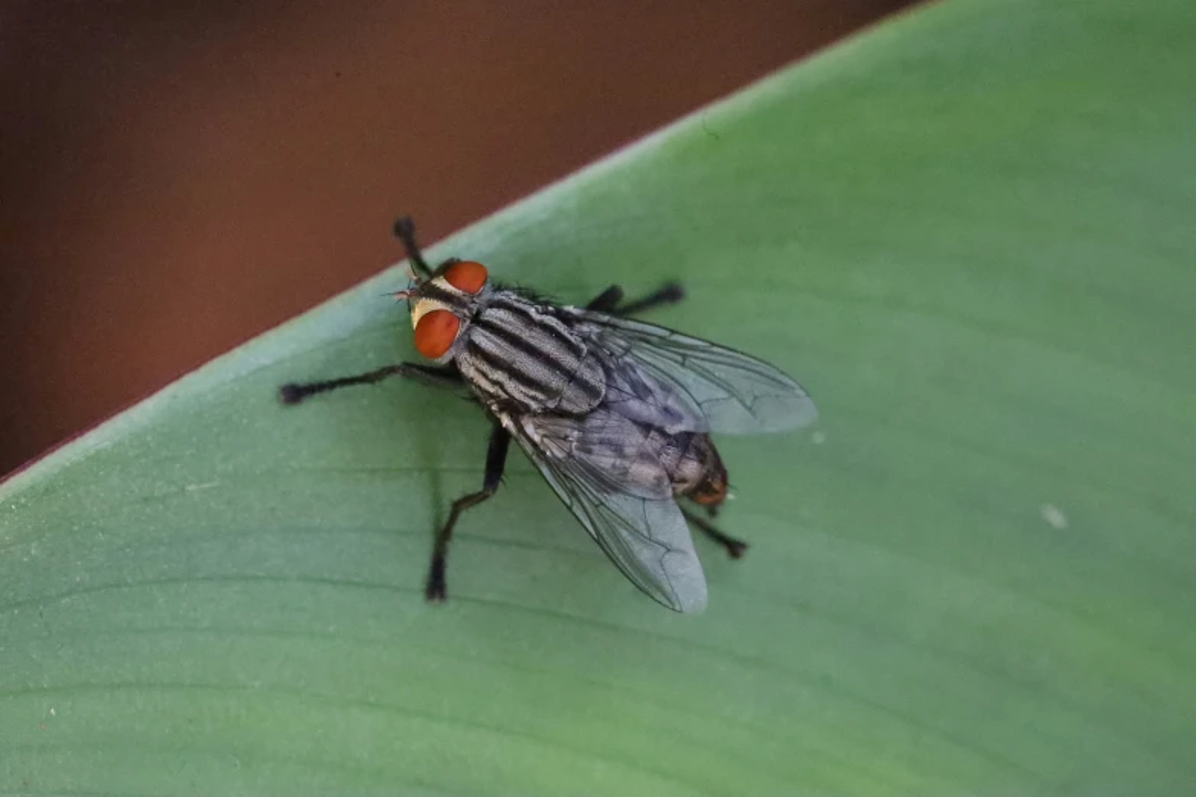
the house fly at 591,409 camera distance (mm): 39
